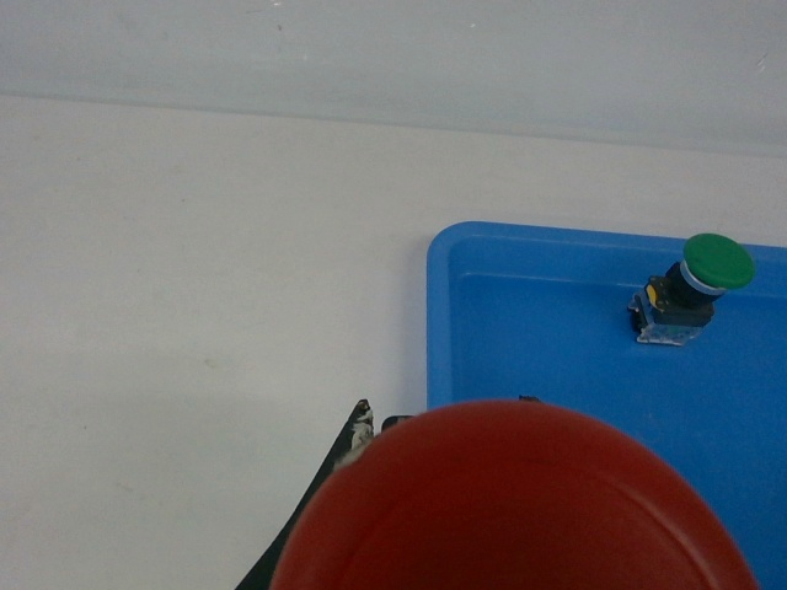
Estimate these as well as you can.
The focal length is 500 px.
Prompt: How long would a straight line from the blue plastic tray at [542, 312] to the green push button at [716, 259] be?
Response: 4.2 inches.

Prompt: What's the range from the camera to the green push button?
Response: 10.9 inches.

